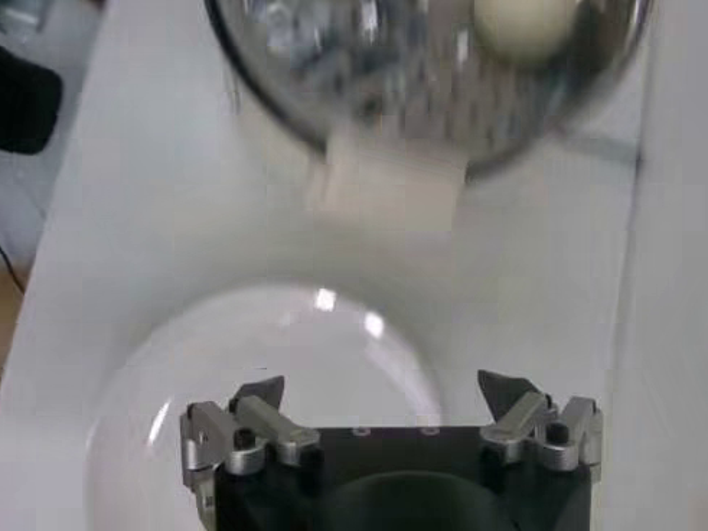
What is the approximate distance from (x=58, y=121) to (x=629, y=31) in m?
0.936

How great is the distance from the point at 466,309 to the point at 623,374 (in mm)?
195

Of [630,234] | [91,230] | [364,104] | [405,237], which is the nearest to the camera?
[364,104]

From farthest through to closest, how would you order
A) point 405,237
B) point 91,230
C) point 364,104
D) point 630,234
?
point 630,234
point 405,237
point 91,230
point 364,104

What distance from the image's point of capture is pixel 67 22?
3.089 feet

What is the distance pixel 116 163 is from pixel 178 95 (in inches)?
3.41

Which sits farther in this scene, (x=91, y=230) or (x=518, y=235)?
(x=518, y=235)

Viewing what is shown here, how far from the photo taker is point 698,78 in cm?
55.5

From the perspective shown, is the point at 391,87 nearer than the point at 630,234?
Yes

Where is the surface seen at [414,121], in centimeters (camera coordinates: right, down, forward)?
(4.4, -10.3, 34.2)

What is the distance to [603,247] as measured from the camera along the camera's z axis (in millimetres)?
533

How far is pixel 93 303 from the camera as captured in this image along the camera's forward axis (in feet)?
1.376

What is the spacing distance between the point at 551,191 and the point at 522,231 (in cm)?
6.1

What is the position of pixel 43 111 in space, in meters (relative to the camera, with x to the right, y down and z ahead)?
(-0.567, -0.280, 0.876)

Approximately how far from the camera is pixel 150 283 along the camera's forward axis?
0.431 m

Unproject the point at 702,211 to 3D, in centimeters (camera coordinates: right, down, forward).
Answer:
(40.6, -6.3, 54.1)

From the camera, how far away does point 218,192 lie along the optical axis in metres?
0.453

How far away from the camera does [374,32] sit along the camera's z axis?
343mm

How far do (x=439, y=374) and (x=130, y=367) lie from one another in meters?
0.286

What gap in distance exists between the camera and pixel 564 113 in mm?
324

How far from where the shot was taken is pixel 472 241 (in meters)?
0.501

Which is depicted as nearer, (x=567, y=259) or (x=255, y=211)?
(x=255, y=211)

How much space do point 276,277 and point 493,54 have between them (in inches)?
10.49
